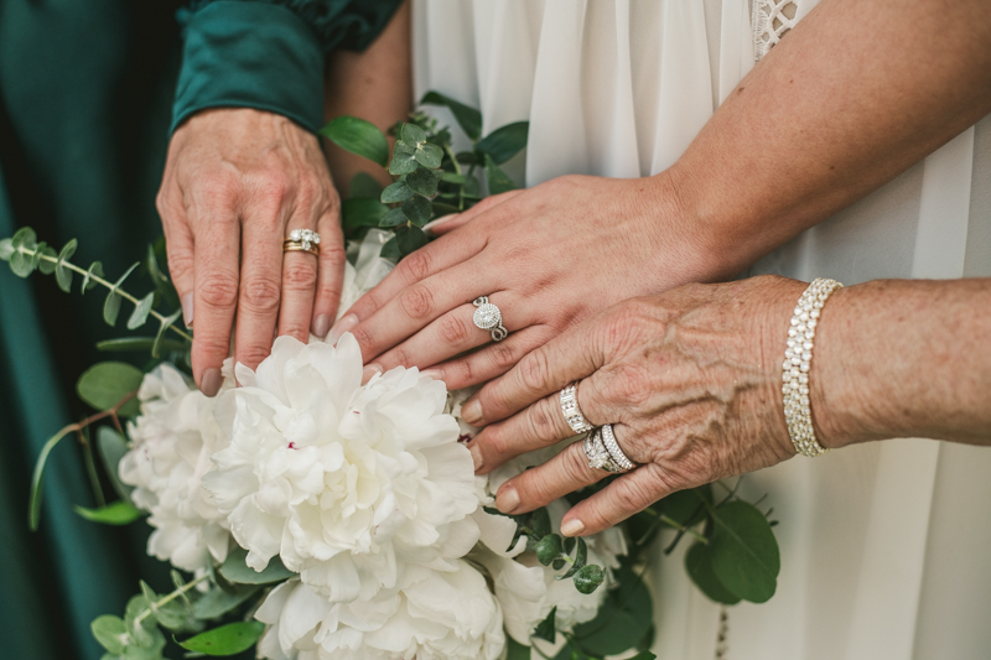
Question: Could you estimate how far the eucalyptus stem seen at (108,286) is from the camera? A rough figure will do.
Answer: about 356mm

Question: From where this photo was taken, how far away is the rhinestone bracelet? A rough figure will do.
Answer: about 283mm

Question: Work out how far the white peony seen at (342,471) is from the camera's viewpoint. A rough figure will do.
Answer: about 274mm

